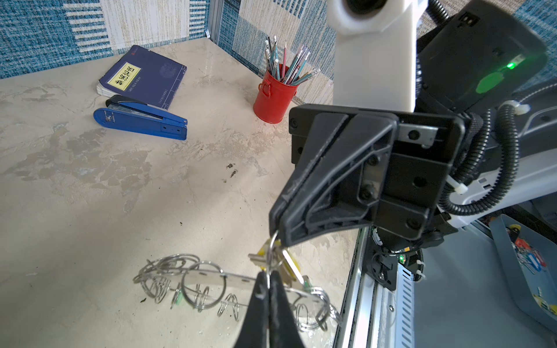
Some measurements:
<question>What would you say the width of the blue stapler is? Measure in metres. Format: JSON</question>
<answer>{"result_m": 0.058}</answer>
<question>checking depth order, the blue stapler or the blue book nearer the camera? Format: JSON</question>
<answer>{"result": "blue stapler"}</answer>
